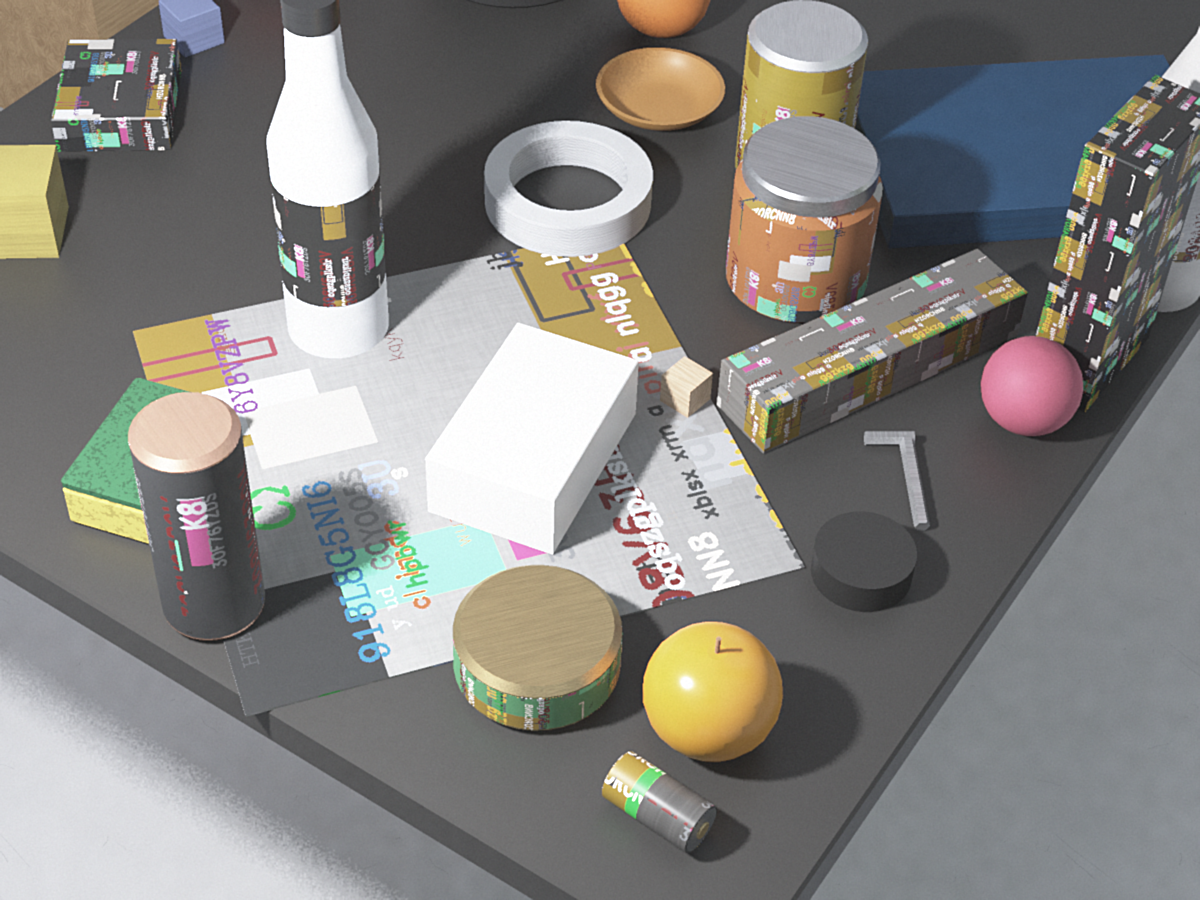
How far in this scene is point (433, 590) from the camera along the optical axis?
1060mm

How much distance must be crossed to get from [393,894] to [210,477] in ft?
2.769

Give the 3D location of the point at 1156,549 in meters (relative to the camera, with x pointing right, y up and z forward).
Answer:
(0.555, -0.099, 2.003)

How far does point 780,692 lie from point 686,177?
1.472 ft

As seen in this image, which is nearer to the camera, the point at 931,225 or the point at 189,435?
the point at 189,435

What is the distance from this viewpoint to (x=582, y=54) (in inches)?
55.12

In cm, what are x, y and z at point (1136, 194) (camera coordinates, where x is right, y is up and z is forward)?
(28.2, 13.4, 105.5)

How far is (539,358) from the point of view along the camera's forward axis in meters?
1.122

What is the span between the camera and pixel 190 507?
95.5 centimetres

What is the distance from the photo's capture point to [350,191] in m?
1.096

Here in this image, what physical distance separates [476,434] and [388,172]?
0.291m

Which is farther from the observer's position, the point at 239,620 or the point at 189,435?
the point at 239,620

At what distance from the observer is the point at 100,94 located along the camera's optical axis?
1.309 m

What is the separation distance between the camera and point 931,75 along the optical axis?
1.349 metres

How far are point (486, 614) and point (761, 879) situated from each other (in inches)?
7.43

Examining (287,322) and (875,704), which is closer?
(875,704)

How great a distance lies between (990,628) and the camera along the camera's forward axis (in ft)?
3.532
